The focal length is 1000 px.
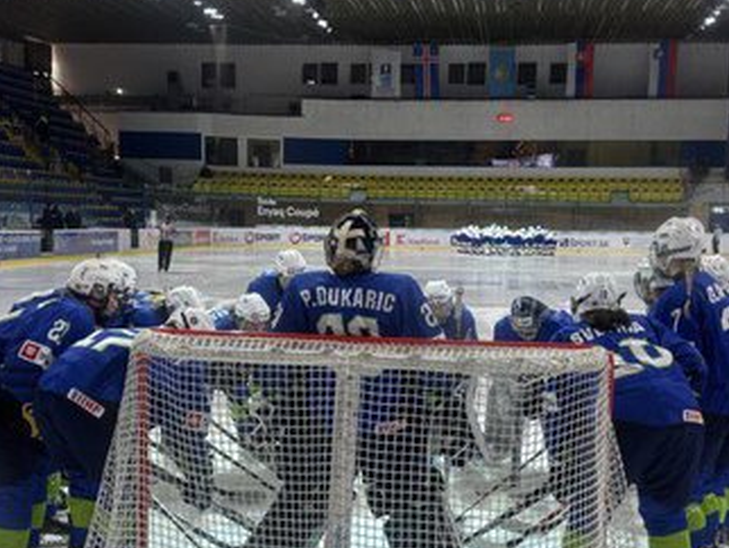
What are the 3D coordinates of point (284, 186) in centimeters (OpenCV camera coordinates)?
(-312, -331, 3942)

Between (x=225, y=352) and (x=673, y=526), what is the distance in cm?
185

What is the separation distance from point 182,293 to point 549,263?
75.4ft

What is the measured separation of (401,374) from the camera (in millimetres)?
2952

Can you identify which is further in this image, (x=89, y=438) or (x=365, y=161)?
(x=365, y=161)

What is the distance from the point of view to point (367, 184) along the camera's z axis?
3909 cm

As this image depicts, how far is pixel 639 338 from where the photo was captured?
3543 mm

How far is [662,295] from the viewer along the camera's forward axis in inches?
164

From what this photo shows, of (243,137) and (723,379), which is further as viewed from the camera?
(243,137)

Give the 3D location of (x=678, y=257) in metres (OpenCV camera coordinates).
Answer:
(1.24, -0.06, 4.01)

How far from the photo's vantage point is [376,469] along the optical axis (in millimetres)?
2995

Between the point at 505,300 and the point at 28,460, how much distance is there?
12429mm

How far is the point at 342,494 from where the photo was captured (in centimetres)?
269

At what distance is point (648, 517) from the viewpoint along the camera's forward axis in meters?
3.60

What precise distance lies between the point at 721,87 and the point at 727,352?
122 ft

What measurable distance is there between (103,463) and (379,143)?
37641mm

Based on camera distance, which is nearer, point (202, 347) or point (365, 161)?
point (202, 347)

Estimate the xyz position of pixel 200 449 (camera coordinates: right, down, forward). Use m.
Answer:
(-0.60, 0.64, 3.61)

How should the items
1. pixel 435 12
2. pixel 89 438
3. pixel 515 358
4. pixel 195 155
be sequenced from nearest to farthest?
pixel 515 358
pixel 89 438
pixel 435 12
pixel 195 155

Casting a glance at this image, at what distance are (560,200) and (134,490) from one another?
110 ft

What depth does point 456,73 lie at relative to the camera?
132ft

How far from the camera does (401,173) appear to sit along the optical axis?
39777 mm

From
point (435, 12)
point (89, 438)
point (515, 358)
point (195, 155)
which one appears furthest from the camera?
point (195, 155)
